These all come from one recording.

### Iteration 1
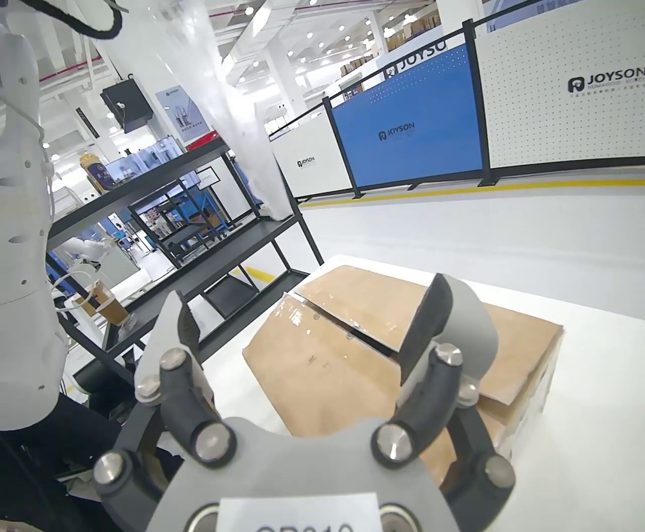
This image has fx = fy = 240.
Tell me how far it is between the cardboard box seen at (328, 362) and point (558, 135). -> Looks like 2.28 metres.
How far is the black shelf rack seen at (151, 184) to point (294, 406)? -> That's roughly 0.66 metres.
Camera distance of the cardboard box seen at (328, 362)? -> Close to 0.29 metres.

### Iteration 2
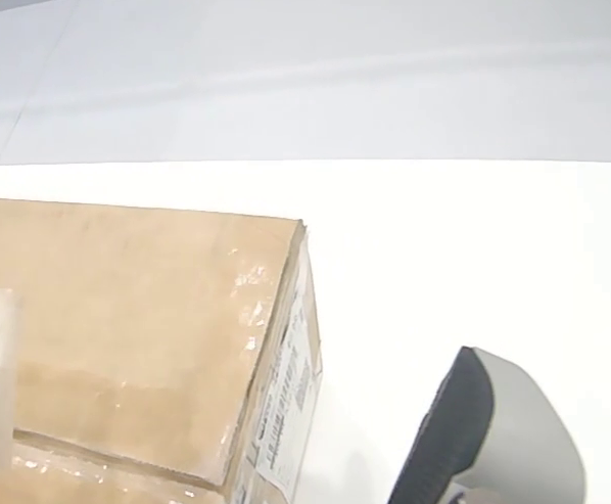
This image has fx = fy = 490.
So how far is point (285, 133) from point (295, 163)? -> Just about 0.87 metres.
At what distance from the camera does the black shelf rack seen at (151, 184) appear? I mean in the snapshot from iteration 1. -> I'd say 0.63 metres.
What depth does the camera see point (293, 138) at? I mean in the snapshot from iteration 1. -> Around 3.12 metres.
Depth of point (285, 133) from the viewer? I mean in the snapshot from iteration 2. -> About 1.32 metres from the camera.
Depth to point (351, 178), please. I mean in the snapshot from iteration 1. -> That's 2.86 metres.
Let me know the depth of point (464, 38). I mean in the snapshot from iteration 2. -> Its depth is about 1.47 metres.
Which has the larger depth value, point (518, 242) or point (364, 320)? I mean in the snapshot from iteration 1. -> point (518, 242)
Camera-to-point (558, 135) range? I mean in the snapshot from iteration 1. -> Estimated at 1.49 metres.
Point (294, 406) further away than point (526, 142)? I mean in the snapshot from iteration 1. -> No.
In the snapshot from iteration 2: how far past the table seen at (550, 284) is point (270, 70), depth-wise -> By about 1.09 metres.
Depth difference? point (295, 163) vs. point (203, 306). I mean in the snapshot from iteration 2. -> Just about 0.27 metres.
